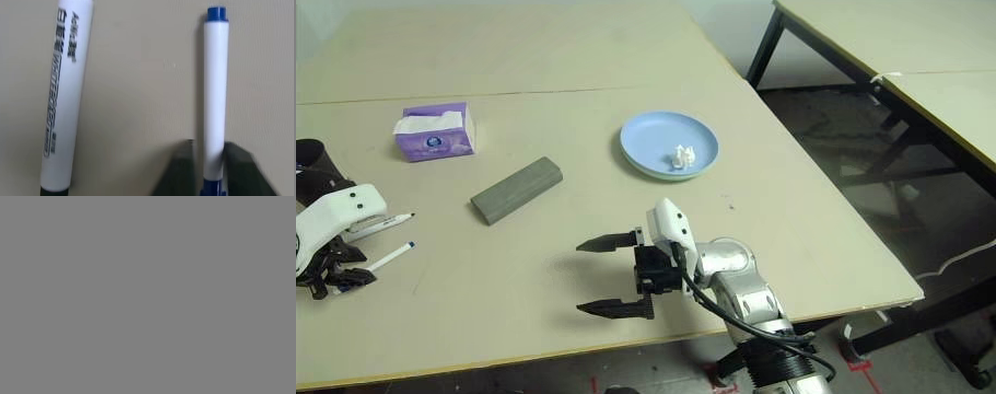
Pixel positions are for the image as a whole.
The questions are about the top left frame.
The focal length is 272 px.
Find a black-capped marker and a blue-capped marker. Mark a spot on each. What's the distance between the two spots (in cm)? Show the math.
Black-capped marker: at (65, 80), depth ~ 12.5 cm
Blue-capped marker: at (214, 128), depth ~ 12.7 cm
Gap in the image plane ~ 7.2 cm
Depth gap = 12.7 - 12.5 = 0.2 cm
Straight-line distance = sqrt(gap in the image plane**2 + depth gap**2) = sqrt(7.2**2 + 0.2**2) = 7.2 cm
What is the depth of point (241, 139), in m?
0.133
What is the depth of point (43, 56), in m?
0.135
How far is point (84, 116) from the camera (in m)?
0.142
